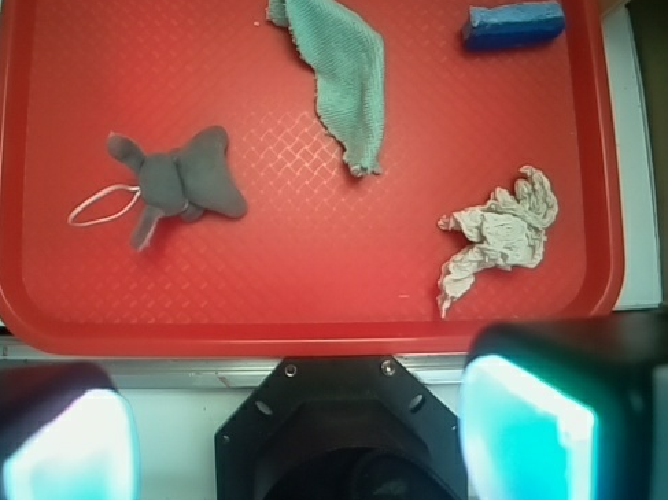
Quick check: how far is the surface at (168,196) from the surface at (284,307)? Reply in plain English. Somewhere around 10.1 centimeters.
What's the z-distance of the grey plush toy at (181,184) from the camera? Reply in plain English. It's 26.6 centimeters away.
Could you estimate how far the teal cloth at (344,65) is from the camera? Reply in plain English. The depth is 28.0 centimeters.
